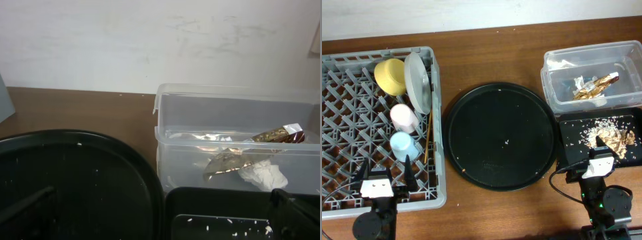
Operator: How far is it from the surface at (292, 155) over to the crumpled napkin at (264, 176)? Round it. Say it as you would aloud.
Robot: five centimetres
Operator: Say whether the surface at (117, 107) sits closer to the lens than the surface at (298, 194) does. True or false?
Robot: false
Operator: Please compare the crumpled napkin at (264, 176) and the surface at (21, 117) and say which is nearer to the camera.
Robot: the crumpled napkin at (264, 176)
Operator: From where this photo was taken, how far away is the surface at (292, 155)? Round it. Say it as you would aloud.
Robot: twenty-six centimetres
Operator: Please estimate how far the surface at (21, 117) lies from the surface at (261, 167). Round it. Say it as you would aloud.
Robot: fifty centimetres
Operator: How do the surface at (310, 184) and the surface at (0, 104) compare, which is closer to the camera?
Robot: the surface at (310, 184)
Operator: For this image, determine the depth of the surface at (261, 167). Round it. Say it as you would aloud.
Robot: twenty-nine centimetres
